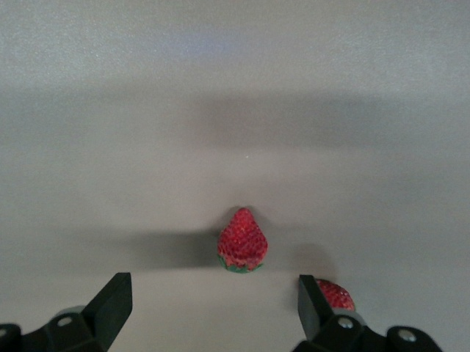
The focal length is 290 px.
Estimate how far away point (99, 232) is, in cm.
18.3
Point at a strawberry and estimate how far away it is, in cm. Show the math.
Position in the image: (242, 246)
Endpoints: (228, 224), (254, 270)
Apparent size = sqrt((254 - 228)^2 + (270 - 224)^2) = 53 px
Physical size ≈ 3.2 cm
Distance = focal length * physical size / apparent size = 290 * 3.2 / 53 = 17.5 cm
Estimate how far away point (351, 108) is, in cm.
16.8
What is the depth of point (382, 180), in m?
0.184
